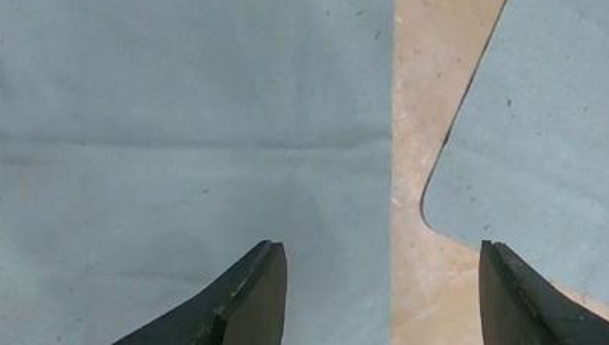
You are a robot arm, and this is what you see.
Q: Depth difference? the spot at (600, 50) vs. the spot at (214, 35). Round it.
A: It's 3 cm farther away.
Q: What's the depth to the spot at (201, 181)? Round it.
A: 19 cm.
Q: Which one is more distant from the lens: the spot at (524, 47) or the spot at (41, 11)?
A: The spot at (524, 47) is the more distant one.
